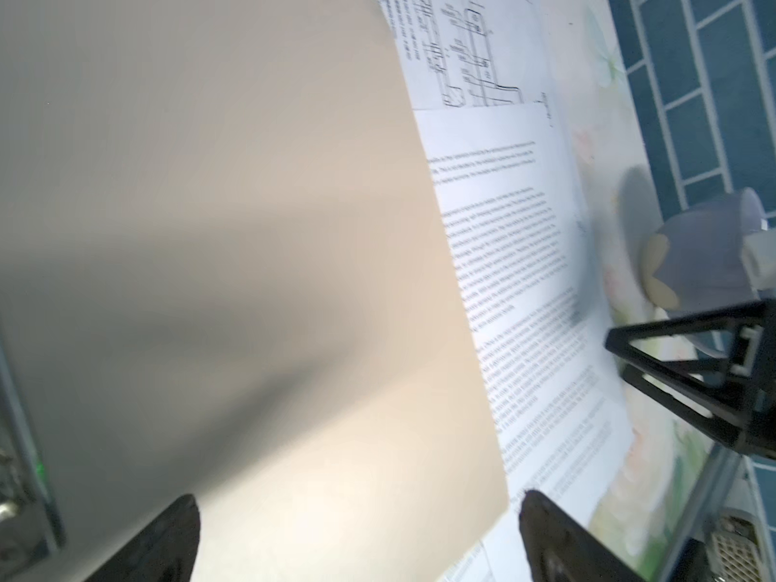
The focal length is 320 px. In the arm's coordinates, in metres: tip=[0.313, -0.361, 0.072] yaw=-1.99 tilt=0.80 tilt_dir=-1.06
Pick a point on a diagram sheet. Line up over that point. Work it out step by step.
Diagram sheet: at (472, 53)
Spot straight below the gripper: (289, 461)
Error right in the picture ≈ 0.124 m
Error up in the picture ≈ 0.242 m
Picture right, in the arm's axes = (cos(yaw), sin(yaw)) = (cos(-1.99), sin(-1.99)) = (-0.407, -0.913)
Picture up, in the arm's axes = (-sin(yaw), cos(yaw)) = (0.913, -0.407)
Move = error right × picture right + error up × picture up = 0.124 × (-0.407, -0.913) + 0.242 × (0.913, -0.407) = (0.170, -0.212) m
Target = tip + move = (0.313, -0.361) + (0.170, -0.212) = (0.483, -0.573) m
Length of the move = √(0.170² + (-0.212)²) = 0.272 m
Lined up already (within 0.02 m)? 0.272 ≥ 0.02, so no
